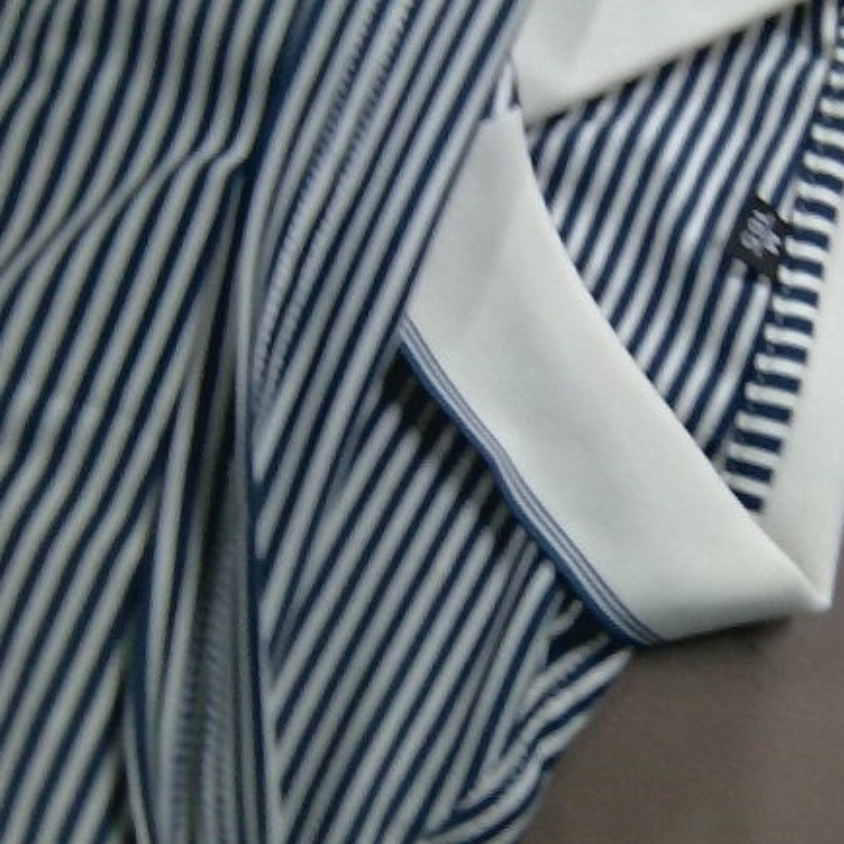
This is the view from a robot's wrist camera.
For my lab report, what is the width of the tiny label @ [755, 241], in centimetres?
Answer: 1.1 centimetres.
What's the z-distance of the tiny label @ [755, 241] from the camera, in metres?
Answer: 0.201 metres.
